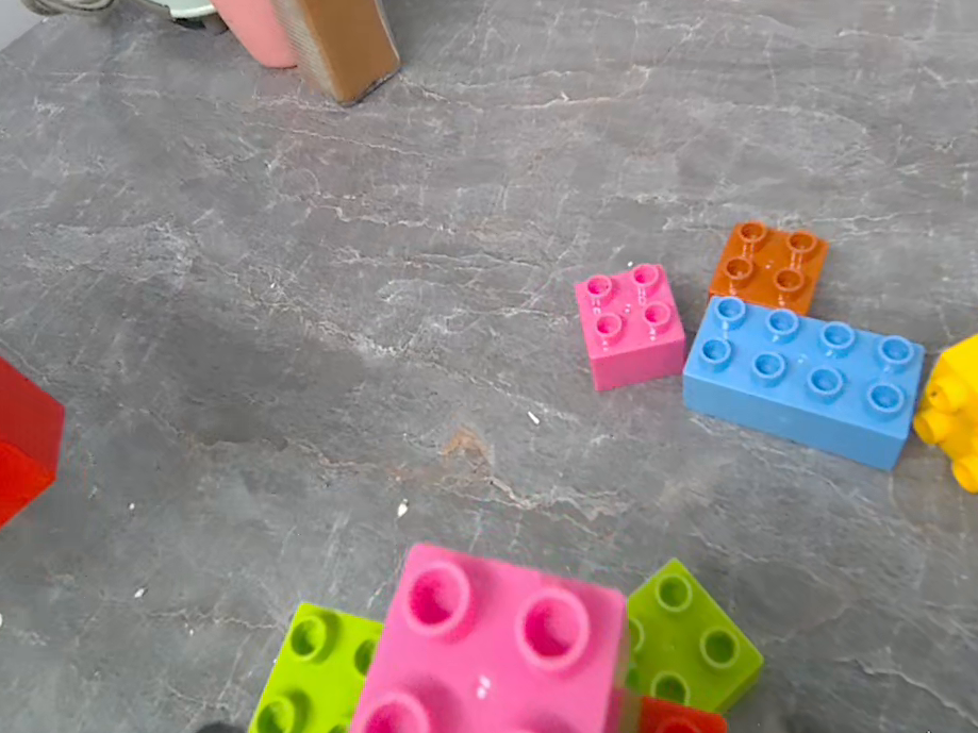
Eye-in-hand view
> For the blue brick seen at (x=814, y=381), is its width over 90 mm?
Nope
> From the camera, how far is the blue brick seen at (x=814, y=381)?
Measured from the camera, the blue brick seen at (x=814, y=381) is 211 mm away.
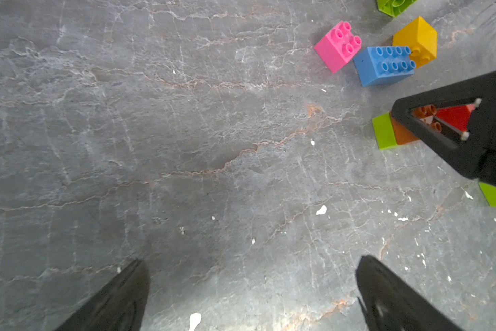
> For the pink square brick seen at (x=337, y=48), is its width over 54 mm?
Nope
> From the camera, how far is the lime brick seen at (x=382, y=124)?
Measured from the camera, the lime brick seen at (x=382, y=124) is 228 mm away.
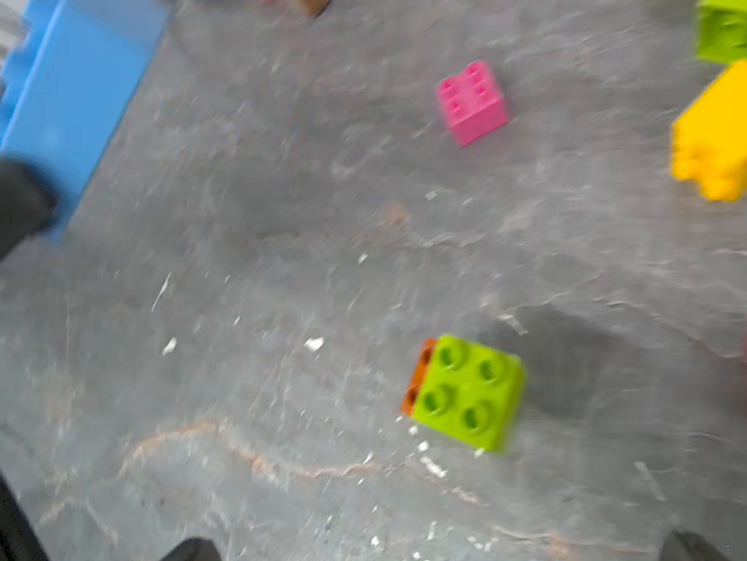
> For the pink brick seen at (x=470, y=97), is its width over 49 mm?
Nope
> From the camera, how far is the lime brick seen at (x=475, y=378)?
Measured from the camera, the lime brick seen at (x=475, y=378) is 172 mm away.
